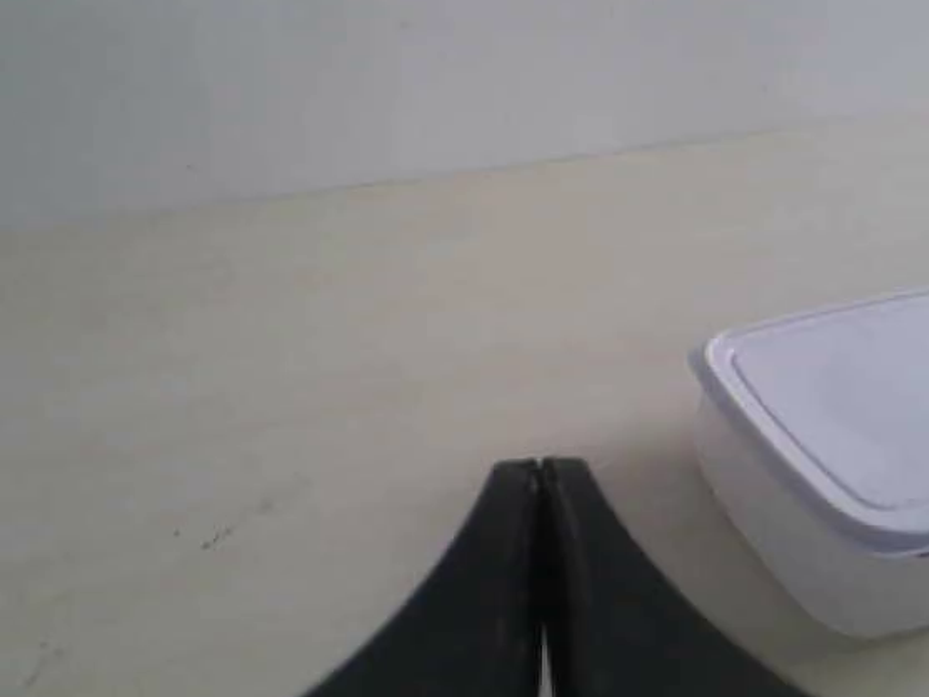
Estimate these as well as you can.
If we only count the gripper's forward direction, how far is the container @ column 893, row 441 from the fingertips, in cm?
18.0 cm
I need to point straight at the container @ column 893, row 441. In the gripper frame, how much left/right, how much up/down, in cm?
right 13.8 cm, then down 9.1 cm
